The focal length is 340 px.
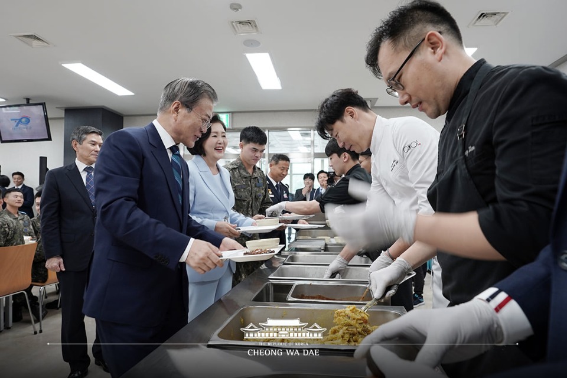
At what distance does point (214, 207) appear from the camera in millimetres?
2084

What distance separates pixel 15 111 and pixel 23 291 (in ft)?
16.1

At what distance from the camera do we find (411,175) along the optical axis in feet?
4.69

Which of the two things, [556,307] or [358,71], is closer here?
[556,307]

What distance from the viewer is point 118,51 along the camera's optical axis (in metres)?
4.61

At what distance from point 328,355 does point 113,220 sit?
0.86m

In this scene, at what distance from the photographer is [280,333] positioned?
85 centimetres

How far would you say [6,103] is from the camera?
6.25 m

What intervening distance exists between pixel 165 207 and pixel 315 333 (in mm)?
763

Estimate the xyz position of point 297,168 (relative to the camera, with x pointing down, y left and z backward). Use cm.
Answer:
(-51, -34, -841)

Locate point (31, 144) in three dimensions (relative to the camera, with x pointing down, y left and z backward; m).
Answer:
(-1.04, 5.94, -7.98)

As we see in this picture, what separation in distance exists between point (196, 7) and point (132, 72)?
95.7 inches

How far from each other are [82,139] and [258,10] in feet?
7.48

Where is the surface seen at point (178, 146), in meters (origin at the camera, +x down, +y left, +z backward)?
(-0.19, 0.48, -1.55)

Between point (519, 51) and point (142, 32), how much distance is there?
4.94 m

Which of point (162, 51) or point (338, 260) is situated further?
point (162, 51)

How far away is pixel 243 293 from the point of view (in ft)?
4.55

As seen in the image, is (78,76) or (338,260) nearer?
(338,260)

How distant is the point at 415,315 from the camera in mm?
616

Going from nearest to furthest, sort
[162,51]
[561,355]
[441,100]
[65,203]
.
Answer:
[561,355], [441,100], [65,203], [162,51]

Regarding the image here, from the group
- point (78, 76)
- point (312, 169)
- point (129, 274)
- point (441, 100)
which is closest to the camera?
point (441, 100)

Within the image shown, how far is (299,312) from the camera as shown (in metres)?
1.11

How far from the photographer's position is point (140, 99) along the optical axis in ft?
22.8
